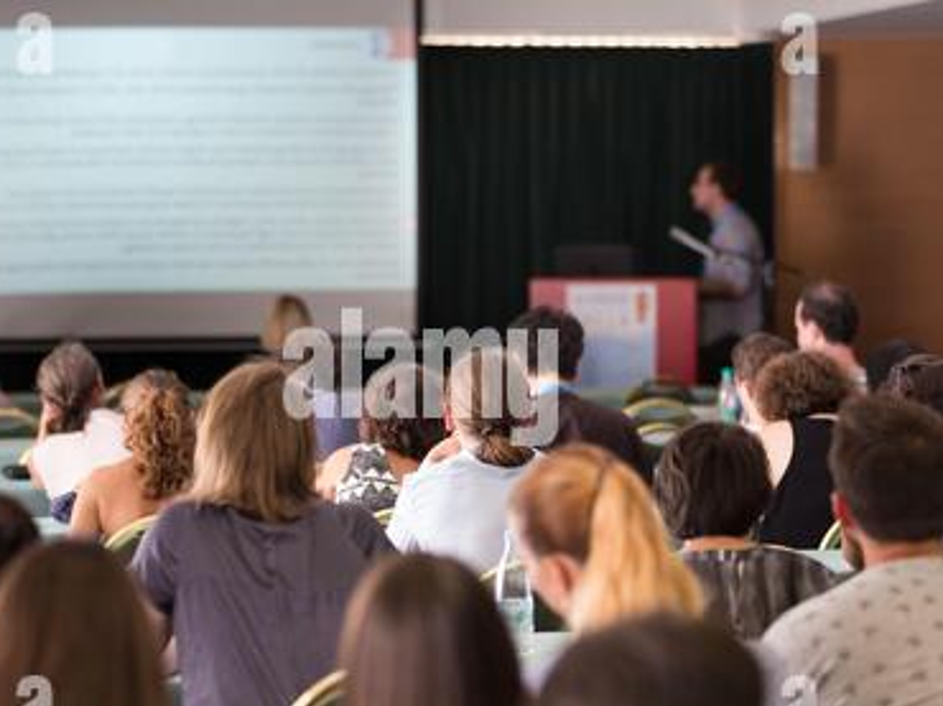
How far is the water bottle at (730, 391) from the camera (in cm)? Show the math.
Edge pixels: (729, 367), (729, 422)
Real size ≈ 22.6 cm
Size in pixels = 422 - 367 = 55 px
Focal length ≈ 3230 px
Distance = focal length * real size / size in pixels = 3230 * 22.6 / 55 = 1327.2 cm
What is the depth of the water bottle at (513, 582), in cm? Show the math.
Edge pixels: (506, 532), (533, 633)
Real size ≈ 20.6 cm
Size in pixels = sqrt((533 - 506)^2 + (633 - 532)^2) = 105 px
Distance = focal length * real size / size in pixels = 3230 * 20.6 / 105 = 633.7 cm
